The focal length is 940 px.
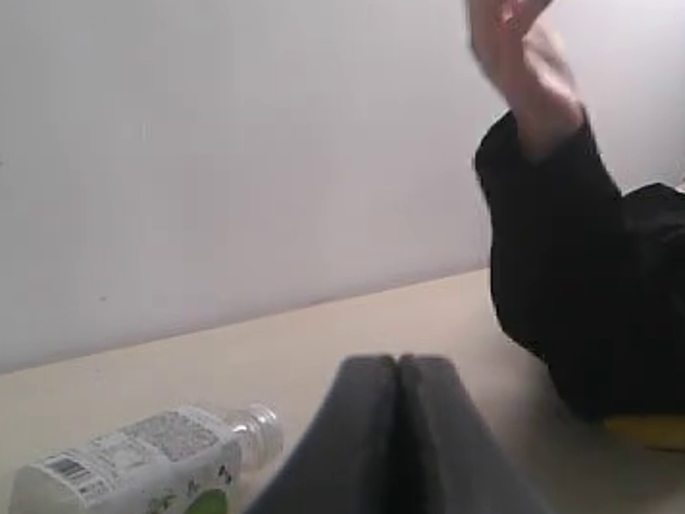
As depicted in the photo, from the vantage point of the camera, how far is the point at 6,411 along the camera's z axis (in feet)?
2.275

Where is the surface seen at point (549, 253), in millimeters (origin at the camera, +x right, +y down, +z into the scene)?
(129, -2, 588)

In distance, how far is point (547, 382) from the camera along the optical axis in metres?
0.830

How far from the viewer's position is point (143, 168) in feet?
2.546

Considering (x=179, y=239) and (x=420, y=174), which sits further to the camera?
(x=420, y=174)

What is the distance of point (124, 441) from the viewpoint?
54.2 cm

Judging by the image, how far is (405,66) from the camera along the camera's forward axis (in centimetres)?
93.1

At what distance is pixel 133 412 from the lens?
708 mm

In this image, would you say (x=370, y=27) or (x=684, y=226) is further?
(x=370, y=27)

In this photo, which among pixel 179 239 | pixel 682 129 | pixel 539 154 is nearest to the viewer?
pixel 539 154

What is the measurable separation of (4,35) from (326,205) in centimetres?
35.8

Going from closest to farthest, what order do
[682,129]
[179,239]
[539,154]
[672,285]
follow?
[539,154]
[672,285]
[179,239]
[682,129]

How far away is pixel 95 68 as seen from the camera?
71.5 cm

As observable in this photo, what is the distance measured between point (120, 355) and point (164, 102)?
210mm

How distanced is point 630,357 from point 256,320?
0.377 metres

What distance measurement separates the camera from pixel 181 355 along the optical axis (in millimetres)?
814

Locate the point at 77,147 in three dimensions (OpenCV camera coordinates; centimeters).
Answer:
(-20.1, -8.4, 73.0)

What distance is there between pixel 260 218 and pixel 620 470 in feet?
1.258

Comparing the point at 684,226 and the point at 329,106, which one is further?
the point at 329,106

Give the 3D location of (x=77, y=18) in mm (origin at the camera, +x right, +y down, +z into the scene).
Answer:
(-192, -174, 691)

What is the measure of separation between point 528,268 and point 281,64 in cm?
33.7

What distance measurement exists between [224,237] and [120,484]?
0.374 meters

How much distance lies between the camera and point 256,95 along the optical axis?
82.5cm
